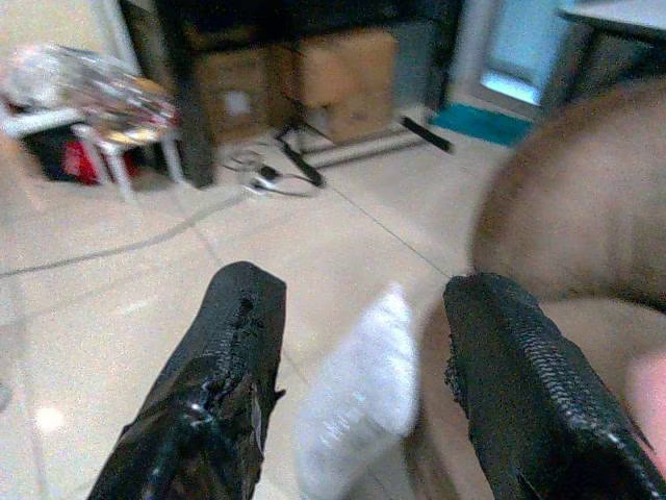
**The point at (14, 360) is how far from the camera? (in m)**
1.059 metres, roughly.

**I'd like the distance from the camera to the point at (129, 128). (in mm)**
I'd estimate 1388 millimetres.

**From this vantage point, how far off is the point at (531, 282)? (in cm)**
That's 65.8 centimetres.

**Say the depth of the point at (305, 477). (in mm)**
About 752 millimetres.

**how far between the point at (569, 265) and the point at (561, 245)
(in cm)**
I get 4.1 centimetres.

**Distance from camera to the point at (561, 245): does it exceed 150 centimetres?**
no

